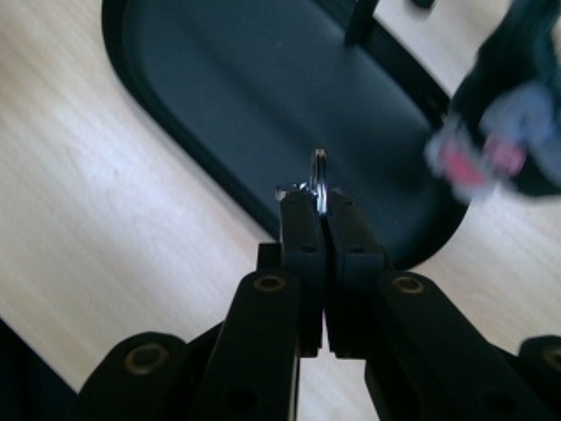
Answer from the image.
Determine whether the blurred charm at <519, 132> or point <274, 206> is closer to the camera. blurred charm at <519, 132>
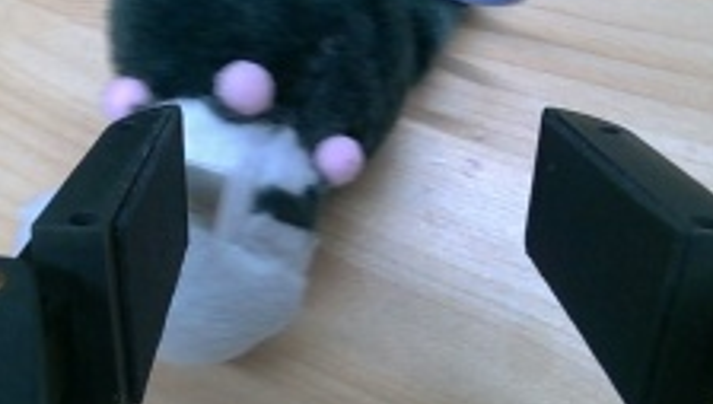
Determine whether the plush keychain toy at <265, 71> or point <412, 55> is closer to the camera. plush keychain toy at <265, 71>
